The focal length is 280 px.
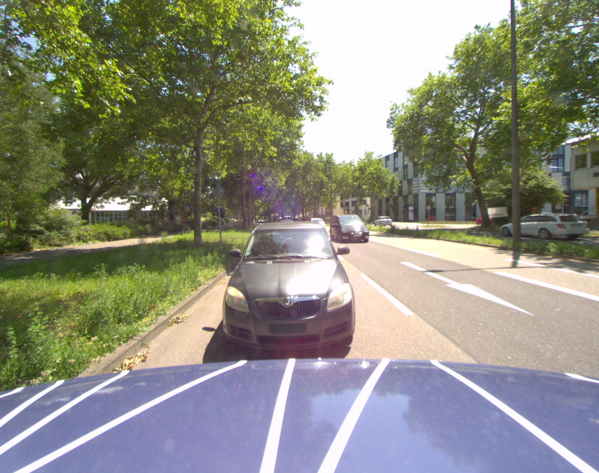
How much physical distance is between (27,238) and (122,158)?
21.0 ft

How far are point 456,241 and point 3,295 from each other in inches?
696

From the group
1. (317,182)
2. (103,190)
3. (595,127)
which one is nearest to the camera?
(595,127)

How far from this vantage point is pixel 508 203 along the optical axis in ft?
117

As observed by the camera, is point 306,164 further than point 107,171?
Yes

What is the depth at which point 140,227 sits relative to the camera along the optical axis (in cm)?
2220

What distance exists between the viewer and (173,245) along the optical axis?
15.3 m

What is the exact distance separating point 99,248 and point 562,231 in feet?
82.1

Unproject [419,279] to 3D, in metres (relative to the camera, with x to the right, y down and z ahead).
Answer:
(3.16, 1.12, 7.53)

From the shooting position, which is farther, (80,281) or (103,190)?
(103,190)

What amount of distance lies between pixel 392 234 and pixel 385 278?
1756cm

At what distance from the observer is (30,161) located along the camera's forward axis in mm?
12153

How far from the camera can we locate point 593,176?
26867 millimetres

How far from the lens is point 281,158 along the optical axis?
3233 cm

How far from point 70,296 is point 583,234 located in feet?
68.7

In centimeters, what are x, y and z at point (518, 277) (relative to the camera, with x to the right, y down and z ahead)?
(567, 103, 743)

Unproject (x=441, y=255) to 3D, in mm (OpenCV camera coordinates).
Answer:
(5747, 726, 11471)

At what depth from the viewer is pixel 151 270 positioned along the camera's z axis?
7.66 m

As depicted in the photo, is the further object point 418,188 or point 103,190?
point 418,188

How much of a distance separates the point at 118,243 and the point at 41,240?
4.08 metres

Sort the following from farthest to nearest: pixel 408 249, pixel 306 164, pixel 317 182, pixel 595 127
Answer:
pixel 317 182
pixel 306 164
pixel 595 127
pixel 408 249

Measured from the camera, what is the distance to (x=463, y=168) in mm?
31052

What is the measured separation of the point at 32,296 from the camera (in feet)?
17.7
